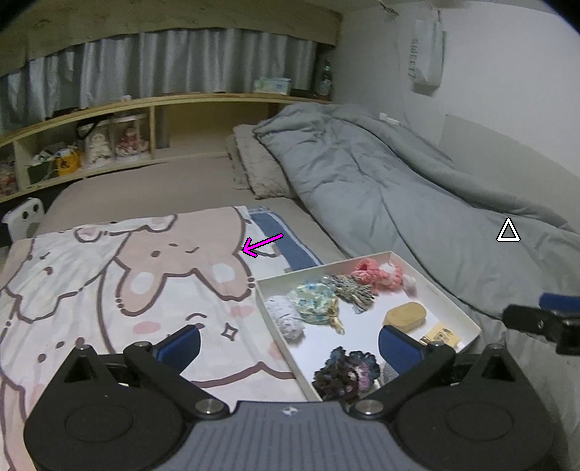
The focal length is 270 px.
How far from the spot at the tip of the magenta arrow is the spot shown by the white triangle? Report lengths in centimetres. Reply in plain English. From the spot shown by the white triangle to the spot at the tip of the magenta arrow it is 66.6 cm.
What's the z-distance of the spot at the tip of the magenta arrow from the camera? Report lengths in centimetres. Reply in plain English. The image puts the spot at the tip of the magenta arrow at a depth of 58.2 cm.
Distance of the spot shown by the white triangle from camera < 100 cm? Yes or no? Yes
